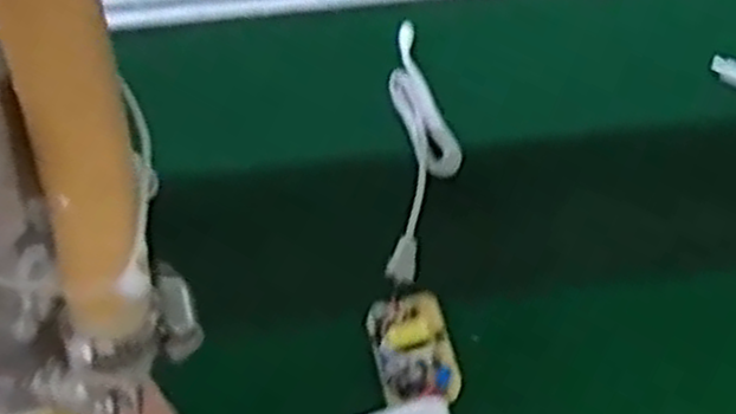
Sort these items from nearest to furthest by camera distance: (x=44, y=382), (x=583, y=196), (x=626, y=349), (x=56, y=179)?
(x=56, y=179)
(x=44, y=382)
(x=626, y=349)
(x=583, y=196)

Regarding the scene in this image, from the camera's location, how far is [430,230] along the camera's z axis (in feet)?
1.795

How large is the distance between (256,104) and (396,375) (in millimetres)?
224

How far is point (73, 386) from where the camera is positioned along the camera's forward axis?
0.694 feet

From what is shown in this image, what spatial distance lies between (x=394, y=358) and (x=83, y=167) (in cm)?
30.8

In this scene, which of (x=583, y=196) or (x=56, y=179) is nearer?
(x=56, y=179)

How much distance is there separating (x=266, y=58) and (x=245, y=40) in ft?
0.068

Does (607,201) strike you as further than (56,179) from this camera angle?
Yes

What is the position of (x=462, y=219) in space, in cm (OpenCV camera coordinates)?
(5.7, 0.7, 55.3)

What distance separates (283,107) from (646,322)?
0.281 meters

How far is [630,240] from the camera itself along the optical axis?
0.572m

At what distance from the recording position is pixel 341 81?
2.128 ft

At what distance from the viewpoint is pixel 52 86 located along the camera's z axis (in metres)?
0.154

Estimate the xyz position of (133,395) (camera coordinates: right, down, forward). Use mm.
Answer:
(-51, 41, 207)

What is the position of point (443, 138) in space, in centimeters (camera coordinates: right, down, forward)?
(4.6, -4.1, 55.2)

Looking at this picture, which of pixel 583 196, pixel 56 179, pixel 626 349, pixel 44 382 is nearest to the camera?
pixel 56 179

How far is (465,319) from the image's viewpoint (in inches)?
22.04

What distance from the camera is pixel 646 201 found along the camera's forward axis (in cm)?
56.9

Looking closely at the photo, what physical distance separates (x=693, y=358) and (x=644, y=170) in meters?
0.147

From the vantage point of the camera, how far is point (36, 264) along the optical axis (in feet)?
0.574

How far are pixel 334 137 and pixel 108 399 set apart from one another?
44.6 centimetres

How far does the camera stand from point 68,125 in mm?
160
